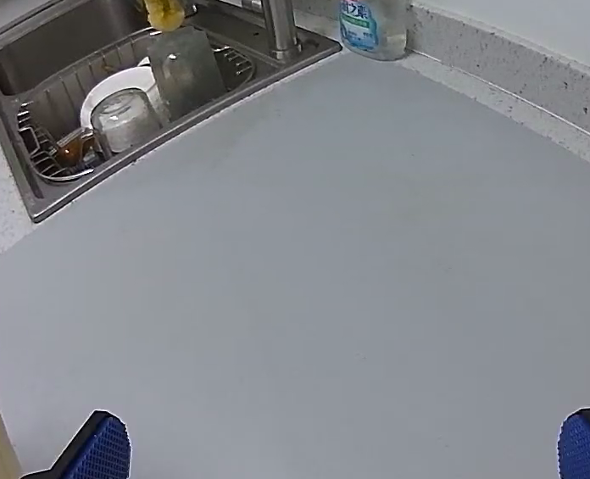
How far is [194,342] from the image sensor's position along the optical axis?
34.5 cm

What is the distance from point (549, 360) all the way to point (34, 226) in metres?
0.46

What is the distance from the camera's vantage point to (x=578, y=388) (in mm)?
272

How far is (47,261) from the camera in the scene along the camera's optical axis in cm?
42.7

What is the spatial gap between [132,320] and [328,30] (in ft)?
1.50

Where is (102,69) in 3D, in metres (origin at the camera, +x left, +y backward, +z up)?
(0.310, -0.760, 0.272)

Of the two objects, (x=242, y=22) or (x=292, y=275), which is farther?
(x=242, y=22)

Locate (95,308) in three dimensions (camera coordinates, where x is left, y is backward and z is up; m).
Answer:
(0.156, -0.381, -0.051)

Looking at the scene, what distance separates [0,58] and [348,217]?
942 millimetres

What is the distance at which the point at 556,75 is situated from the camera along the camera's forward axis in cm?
42.3

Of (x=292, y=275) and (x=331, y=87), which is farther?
(x=331, y=87)

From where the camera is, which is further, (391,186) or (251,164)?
(251,164)

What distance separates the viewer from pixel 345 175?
17.14 inches

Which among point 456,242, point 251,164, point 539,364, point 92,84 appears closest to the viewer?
point 539,364

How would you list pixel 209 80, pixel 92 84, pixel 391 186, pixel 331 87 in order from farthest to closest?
1. pixel 92 84
2. pixel 209 80
3. pixel 331 87
4. pixel 391 186

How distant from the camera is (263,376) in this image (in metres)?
0.32

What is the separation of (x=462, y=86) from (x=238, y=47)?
1.004ft

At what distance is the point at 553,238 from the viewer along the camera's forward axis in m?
0.35

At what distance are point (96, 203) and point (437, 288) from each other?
32.1cm

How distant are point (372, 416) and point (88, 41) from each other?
107.5 cm

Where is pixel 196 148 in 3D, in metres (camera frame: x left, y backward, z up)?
(0.097, -0.499, 0.089)

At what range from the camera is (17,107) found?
0.69 m

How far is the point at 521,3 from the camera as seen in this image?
1.383 ft
